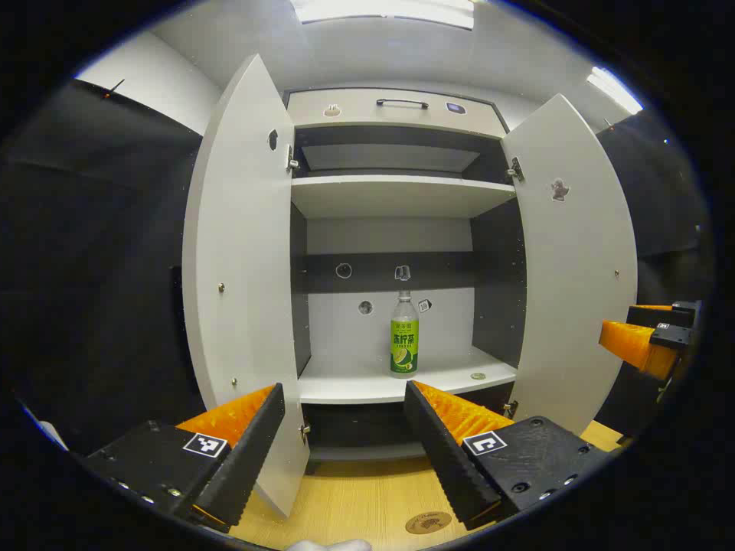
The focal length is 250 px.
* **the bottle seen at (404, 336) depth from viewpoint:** 47.6cm.
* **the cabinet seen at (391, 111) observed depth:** 39.4cm.
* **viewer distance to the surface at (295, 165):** 39.1cm.
